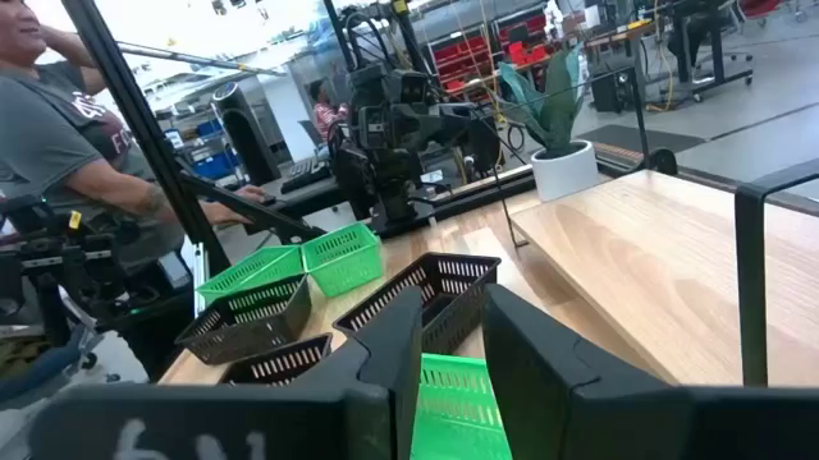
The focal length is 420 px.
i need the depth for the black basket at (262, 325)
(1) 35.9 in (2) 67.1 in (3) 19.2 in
3
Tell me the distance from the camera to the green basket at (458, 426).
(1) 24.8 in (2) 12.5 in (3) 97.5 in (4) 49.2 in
2
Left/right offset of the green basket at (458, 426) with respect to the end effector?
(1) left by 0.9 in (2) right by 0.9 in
2
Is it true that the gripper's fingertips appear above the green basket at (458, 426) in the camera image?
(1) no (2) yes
2
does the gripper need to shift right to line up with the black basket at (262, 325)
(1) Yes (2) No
2
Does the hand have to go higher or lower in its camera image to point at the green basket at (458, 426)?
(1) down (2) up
1
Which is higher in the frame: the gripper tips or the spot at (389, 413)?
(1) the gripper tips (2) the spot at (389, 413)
1
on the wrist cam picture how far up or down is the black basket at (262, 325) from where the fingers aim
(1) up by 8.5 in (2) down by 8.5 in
2
